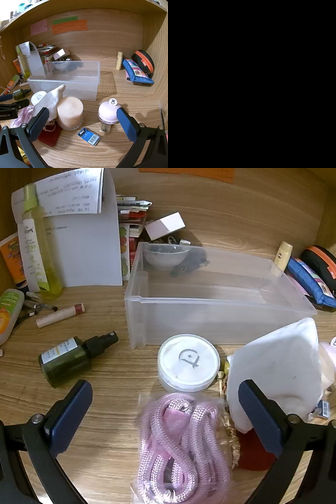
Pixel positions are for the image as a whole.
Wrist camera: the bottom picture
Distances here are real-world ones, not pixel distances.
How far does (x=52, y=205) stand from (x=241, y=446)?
1.150ft

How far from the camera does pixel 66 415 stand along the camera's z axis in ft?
0.223

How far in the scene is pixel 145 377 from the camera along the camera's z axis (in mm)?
188

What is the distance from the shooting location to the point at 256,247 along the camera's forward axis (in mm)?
377

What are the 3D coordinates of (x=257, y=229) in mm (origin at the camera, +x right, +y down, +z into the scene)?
(226, -263, 339)

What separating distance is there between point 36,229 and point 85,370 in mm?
217

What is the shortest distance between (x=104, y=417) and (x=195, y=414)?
8.8 cm

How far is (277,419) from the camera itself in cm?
6.3

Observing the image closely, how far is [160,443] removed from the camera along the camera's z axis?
0.125 m

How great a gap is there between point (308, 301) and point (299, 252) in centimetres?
32.1

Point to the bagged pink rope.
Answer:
(180,450)

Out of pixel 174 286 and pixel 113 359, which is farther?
pixel 174 286

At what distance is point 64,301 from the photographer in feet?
0.859

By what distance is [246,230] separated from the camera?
13.51 inches

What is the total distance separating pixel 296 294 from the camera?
0.229 metres

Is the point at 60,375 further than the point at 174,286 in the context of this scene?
No

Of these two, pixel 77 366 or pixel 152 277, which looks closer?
pixel 77 366

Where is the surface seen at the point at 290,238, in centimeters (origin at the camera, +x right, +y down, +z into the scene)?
(34.4, -27.0, 34.8)
